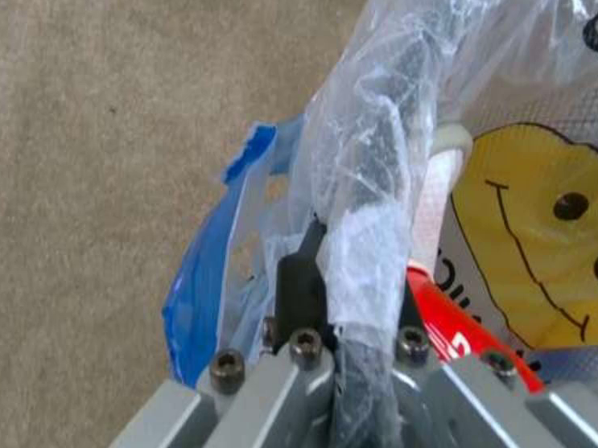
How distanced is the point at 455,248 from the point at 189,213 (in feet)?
1.047

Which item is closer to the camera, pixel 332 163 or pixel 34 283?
pixel 332 163

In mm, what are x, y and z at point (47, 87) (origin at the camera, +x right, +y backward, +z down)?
(-288, -451, -118)

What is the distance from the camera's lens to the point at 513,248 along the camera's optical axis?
0.739 ft

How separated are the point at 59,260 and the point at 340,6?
0.539m

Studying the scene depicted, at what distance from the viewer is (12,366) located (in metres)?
0.349

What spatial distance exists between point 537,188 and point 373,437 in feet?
0.532

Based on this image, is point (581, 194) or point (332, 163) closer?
point (332, 163)

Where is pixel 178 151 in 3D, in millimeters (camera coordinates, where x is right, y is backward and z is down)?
(-149, -489, -67)

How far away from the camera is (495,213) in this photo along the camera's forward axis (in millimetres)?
220

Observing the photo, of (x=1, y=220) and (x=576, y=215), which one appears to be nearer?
(x=576, y=215)

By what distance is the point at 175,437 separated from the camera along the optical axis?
0.074 meters

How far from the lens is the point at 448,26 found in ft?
0.403

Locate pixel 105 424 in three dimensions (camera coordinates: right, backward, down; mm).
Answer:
(-181, -357, 140)

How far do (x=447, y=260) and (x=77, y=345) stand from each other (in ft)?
1.119

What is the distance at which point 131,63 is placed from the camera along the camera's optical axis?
0.504m

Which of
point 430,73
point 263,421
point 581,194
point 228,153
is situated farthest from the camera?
point 228,153

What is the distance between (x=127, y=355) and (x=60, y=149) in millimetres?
191

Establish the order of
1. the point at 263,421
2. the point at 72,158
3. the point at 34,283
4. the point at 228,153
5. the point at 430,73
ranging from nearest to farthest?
the point at 263,421 → the point at 430,73 → the point at 34,283 → the point at 72,158 → the point at 228,153

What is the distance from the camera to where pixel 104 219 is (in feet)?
1.399

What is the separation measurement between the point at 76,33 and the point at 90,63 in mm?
36

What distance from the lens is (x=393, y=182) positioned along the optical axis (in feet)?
0.352

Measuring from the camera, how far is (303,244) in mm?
126
